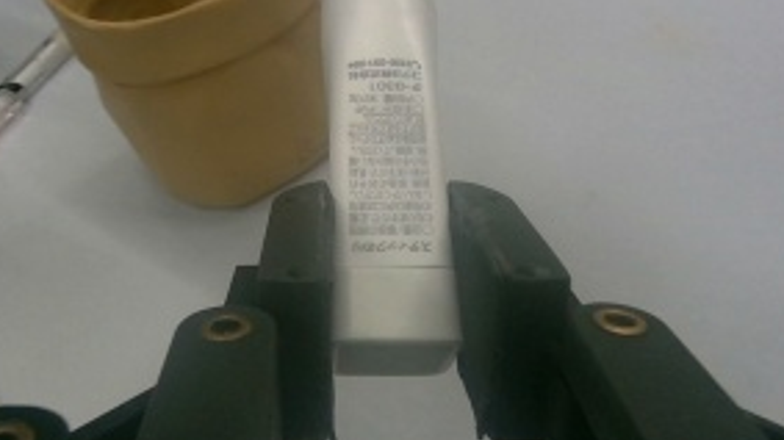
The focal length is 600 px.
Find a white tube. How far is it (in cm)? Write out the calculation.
Pixel: (389, 142)
Endpoints: (332, 149), (440, 145)
Span in pixels = √((440 − 332)² + (149 − 145)²) = 108 px
Actual span ≈ 1.6 cm
Depth = focal length × actual span / span in pixels = 600 × 1.6 / 108 = 8.9 cm
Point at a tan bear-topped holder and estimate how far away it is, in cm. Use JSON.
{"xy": [203, 73], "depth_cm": 16.6}
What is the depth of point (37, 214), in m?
0.221
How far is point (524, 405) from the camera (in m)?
0.069
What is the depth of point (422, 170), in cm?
8.8
